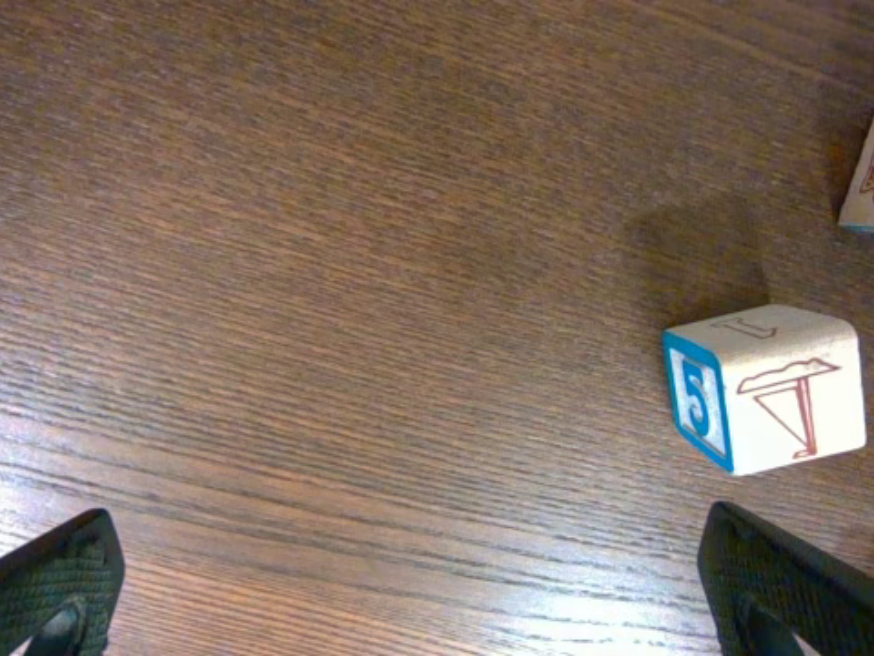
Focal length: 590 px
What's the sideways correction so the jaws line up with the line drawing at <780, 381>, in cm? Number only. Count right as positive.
8.1
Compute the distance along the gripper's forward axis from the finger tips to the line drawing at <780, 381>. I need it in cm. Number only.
4.0
